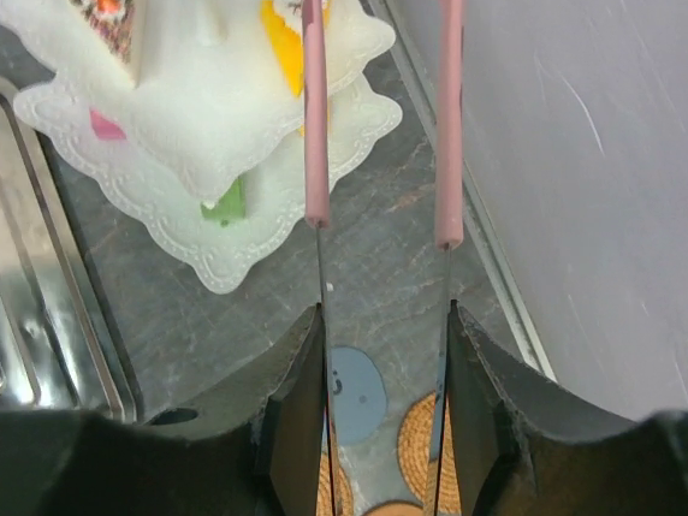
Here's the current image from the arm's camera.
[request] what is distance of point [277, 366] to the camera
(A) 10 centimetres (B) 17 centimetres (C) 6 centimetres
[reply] A
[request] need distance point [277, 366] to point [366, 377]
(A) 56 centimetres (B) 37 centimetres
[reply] B
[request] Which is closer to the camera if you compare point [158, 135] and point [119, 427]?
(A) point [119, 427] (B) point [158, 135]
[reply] A
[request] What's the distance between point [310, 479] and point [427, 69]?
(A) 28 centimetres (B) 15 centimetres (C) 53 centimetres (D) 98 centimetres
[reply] C
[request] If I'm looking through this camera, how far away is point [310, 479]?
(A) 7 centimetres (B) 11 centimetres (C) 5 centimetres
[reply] B
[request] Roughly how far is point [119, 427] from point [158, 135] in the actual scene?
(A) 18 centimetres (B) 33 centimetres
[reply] B
